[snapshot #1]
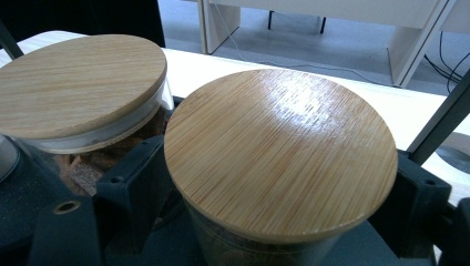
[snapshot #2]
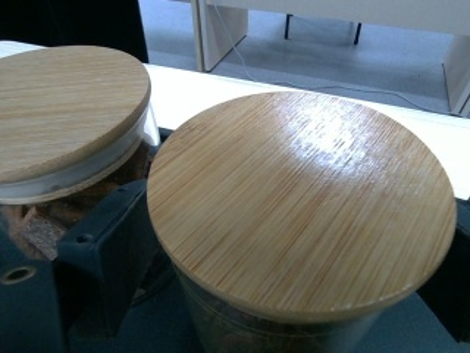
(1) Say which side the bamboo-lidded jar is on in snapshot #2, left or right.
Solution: left
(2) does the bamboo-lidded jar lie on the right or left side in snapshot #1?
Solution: left
